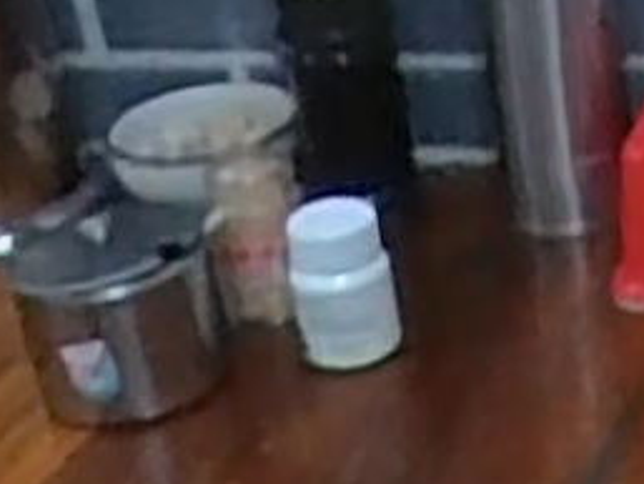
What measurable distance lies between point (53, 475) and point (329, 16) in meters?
0.273

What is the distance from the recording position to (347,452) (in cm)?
68.9

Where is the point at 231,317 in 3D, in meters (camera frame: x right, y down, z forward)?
(-0.040, 0.034, 0.789)

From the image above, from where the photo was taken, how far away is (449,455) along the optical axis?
0.668 metres

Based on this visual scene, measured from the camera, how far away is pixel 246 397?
28.82 inches

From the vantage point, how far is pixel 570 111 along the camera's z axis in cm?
79.4

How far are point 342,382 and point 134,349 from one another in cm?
9.0

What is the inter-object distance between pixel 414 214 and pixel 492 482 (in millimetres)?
256

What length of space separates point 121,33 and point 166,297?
0.288 metres

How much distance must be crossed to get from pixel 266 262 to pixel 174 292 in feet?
0.204

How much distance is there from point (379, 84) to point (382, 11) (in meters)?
0.047

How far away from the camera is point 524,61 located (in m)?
0.791

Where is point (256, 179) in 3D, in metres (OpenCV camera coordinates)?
(-0.028, -0.027, 0.752)

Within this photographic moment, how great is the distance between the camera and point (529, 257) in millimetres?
809

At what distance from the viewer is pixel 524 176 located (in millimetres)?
823

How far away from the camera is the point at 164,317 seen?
728 mm

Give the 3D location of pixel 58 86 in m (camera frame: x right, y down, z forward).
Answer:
(-0.147, -0.088, 0.997)

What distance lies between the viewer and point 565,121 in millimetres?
795
